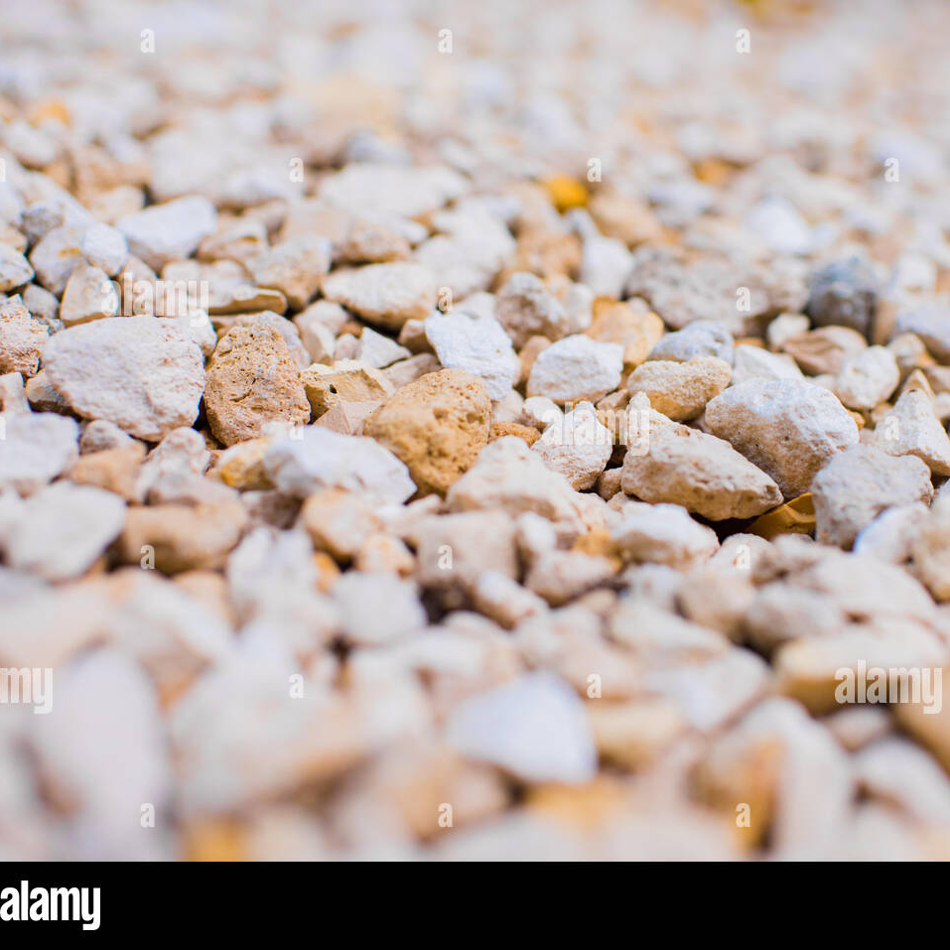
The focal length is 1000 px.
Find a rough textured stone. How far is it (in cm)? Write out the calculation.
Location: (129, 373)
Opposite edges: (45, 352), (201, 391)
Apparent size = √((201 - 45)² + (391 - 352)²) = 161 px
Actual size ≈ 3.1 cm
Distance = focal length × actual size / apparent size = 1000 × 3.1 / 161 = 19.3 cm
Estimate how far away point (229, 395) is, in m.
0.203
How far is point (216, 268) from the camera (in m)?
0.236
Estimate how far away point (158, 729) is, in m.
0.144
